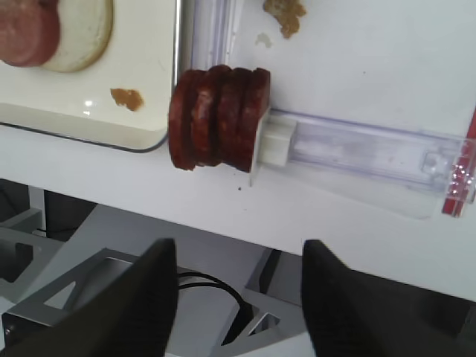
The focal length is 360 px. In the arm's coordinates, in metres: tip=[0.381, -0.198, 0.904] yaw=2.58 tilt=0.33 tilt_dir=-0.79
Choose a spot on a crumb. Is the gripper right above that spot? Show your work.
Crumb: at (286, 11)
Where the gripper would land: (303, 158)
Error right in the image ~ -0.016 m
Error up in the image ~ 0.091 m
Image right, in the arm's axes = (cos(yaw), sin(yaw)) = (cos(2.58), sin(2.58)) = (-0.846, 0.533)
Image up, in the arm's axes = (-sin(yaw), cos(yaw)) = (-0.533, -0.846)
Move = error right * image right + error up * image up = -0.016 * (-0.846, 0.533) + 0.091 * (-0.533, -0.846) = (-0.035, -0.086) m
Target = tip + move = (0.381, -0.198) + (-0.035, -0.086) = (0.346, -0.284) m
Distance to move = sqrt((-0.035)**2 + (-0.086)**2) = 0.093 m
Lined up (within 0.02 m)? 0.093 >= 0.02, so no
